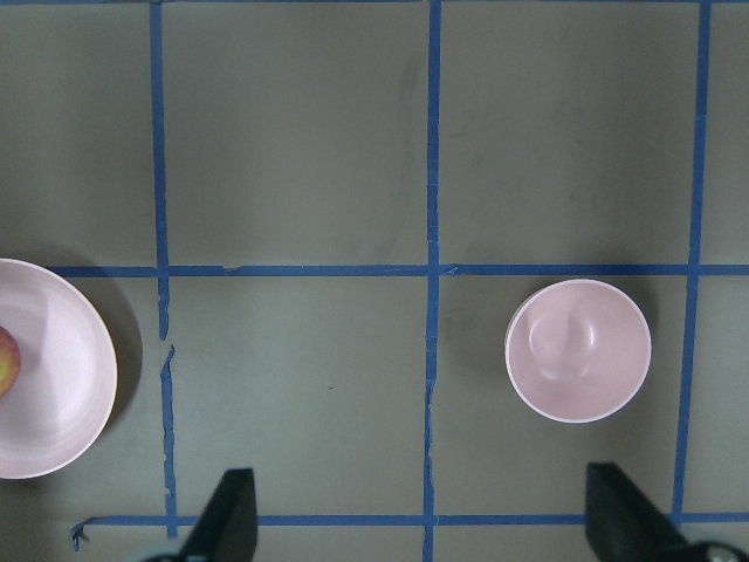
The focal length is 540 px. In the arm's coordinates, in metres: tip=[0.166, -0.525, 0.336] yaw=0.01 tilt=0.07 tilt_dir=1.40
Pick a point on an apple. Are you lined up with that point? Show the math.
Apple: at (8, 345)
Spot straight below the gripper: (389, 332)
Gap right in the image ≈ -0.326 m
Gap up in the image ≈ 0.002 m
Image right, in the arm's axes = (cos(yaw), sin(yaw)) = (cos(0.01), sin(0.01)) = (1.000, 0.010)
Image up, in the arm's axes = (-sin(yaw), cos(yaw)) = (-0.010, 1.000)
Move = gap right × image right + gap up × image up = -0.326 × (1.000, 0.010) + 0.002 × (-0.010, 1.000) = (-0.326, -0.001) m
Target = tip + move = (0.166, -0.525) + (-0.326, -0.001) = (-0.160, -0.526) m
Distance to move = √((-0.326)² + (-0.001)²) = 0.326 m
Lined up (within 0.02 m)? 0.326 ≥ 0.02, so no
